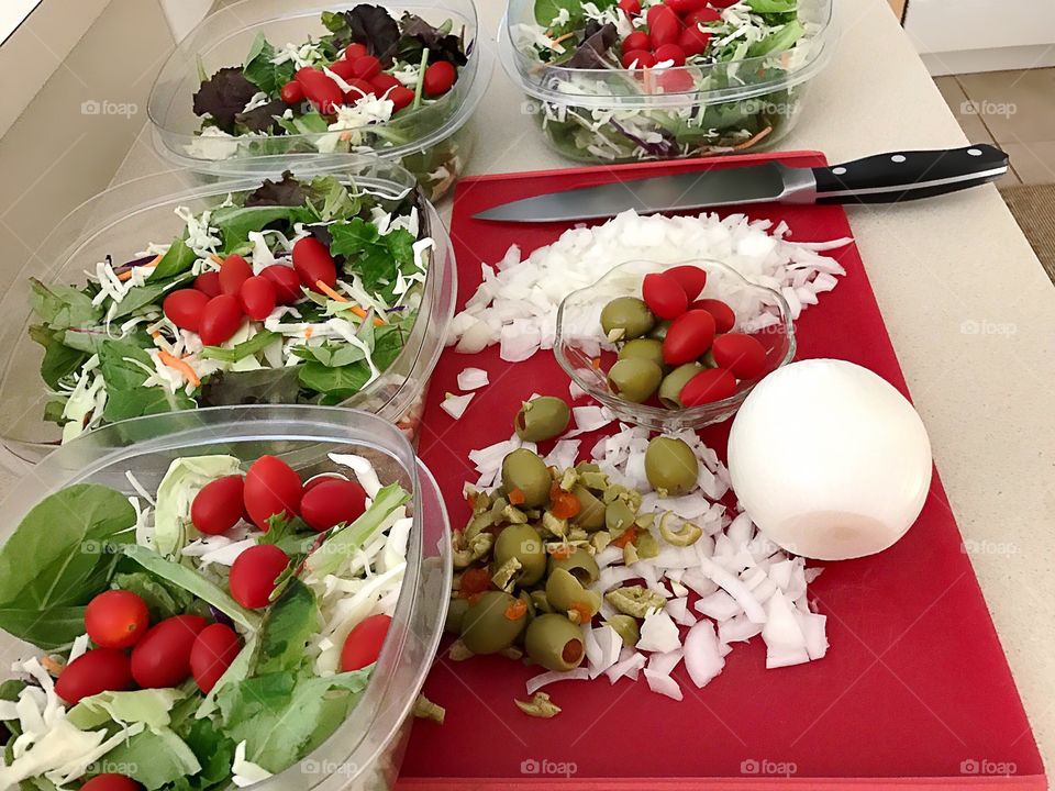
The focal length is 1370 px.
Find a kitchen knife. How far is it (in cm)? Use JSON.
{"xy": [770, 185], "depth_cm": 70.7}
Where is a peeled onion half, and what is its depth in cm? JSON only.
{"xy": [830, 460], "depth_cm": 53.7}
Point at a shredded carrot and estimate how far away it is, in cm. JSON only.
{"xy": [345, 299], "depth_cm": 64.1}
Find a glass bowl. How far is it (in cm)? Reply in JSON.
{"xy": [601, 354], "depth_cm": 64.8}
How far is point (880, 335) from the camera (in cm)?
64.3
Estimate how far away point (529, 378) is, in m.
0.657
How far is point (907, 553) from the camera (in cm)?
57.0
